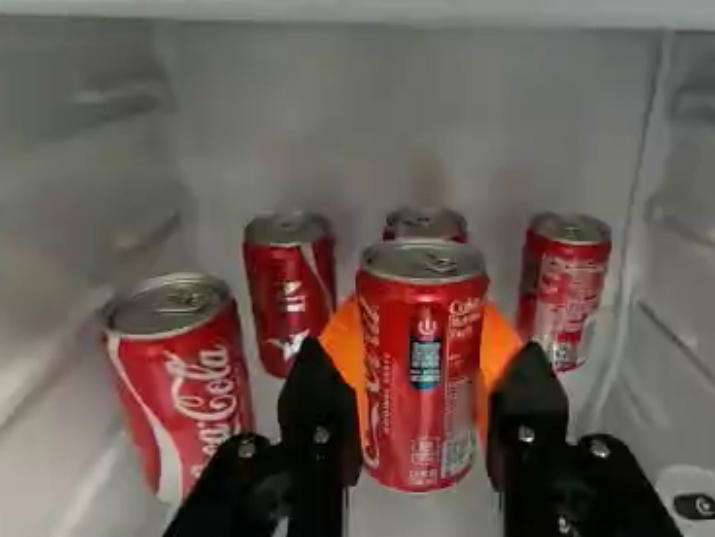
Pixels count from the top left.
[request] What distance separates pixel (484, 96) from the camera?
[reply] 0.333 m
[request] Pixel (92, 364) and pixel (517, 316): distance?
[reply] 0.263 m
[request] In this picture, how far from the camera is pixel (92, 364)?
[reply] 0.276 m
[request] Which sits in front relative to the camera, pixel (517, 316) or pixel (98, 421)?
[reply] Pixel (98, 421)
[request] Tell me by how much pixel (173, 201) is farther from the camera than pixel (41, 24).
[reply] 0.126 m
